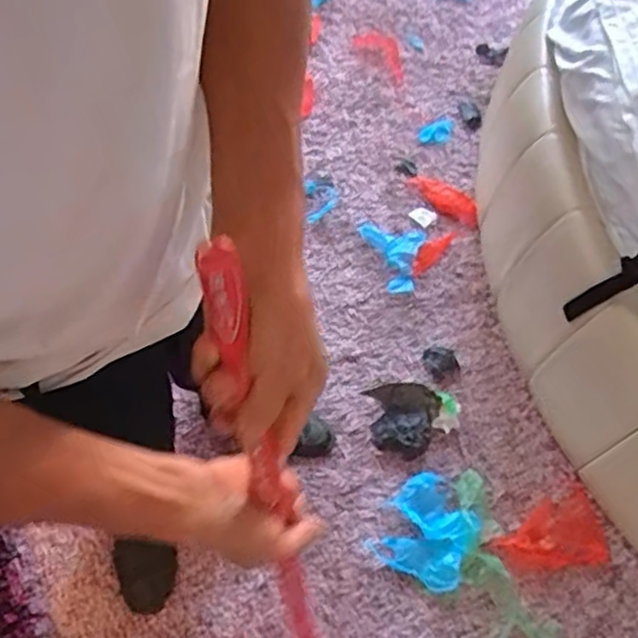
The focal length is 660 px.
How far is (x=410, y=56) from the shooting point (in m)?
1.787

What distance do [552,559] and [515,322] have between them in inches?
17.70

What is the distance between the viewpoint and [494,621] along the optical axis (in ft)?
3.669

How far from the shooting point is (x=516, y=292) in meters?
1.320

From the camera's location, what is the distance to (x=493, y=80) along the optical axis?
1731 mm

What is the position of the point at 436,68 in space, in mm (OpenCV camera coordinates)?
(316, -672, 1767)

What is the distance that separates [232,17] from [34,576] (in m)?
1.030

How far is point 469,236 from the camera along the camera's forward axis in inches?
59.07

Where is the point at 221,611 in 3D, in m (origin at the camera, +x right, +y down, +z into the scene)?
(-0.162, 0.485, 1.090)

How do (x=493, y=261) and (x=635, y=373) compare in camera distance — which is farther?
(x=493, y=261)

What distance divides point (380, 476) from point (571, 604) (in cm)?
39.3

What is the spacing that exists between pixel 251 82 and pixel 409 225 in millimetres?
1170

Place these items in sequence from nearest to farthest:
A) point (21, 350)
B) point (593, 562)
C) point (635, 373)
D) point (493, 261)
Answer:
point (21, 350) → point (635, 373) → point (593, 562) → point (493, 261)

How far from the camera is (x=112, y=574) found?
3.624 feet

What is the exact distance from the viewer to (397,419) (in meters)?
1.269

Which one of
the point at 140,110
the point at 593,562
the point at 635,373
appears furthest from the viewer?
the point at 593,562

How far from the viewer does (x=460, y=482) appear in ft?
3.971

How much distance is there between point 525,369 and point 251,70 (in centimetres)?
106.6

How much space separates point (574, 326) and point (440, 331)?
32.7cm

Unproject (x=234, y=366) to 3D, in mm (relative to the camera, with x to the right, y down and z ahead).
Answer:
(-48, 27, 379)

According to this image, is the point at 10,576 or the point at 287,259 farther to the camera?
the point at 10,576

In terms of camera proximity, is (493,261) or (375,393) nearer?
(375,393)

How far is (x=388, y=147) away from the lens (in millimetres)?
1632
